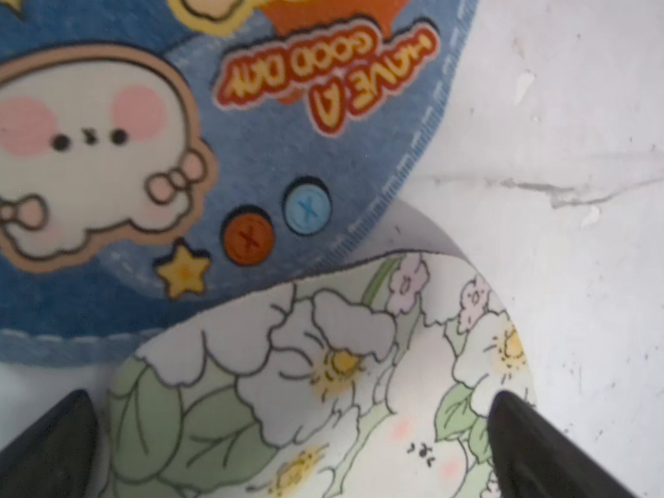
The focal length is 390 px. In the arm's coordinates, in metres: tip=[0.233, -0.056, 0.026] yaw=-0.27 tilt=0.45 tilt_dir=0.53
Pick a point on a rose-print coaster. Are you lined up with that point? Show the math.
Rose-print coaster: pixel (300, 413)
Going straight down, the gripper lands at: (291, 395)
Error right in the picture: about 0.002 m
Error up in the picture: about -0.006 m
Picture right, in the arm's axes = (cos(yaw), sin(yaw)) = (cos(-0.27), sin(-0.27)) = (0.964, -0.267)
Picture up, in the arm's axes = (-sin(yaw), cos(yaw)) = (0.267, 0.964)
Move = error right * picture right + error up * picture up = 0.002 * (0.964, -0.267) + (-0.006) * (0.267, 0.964) = (0.000, -0.006) m
Goal = tip + move = (0.233, -0.056) + (0.000, -0.006) = (0.233, -0.062) m
Length of the move = sqrt(0.000^2 + (-0.006)^2) = 0.006 m
Lined up (within 0.02 m)? 0.006 < 0.02, so yes
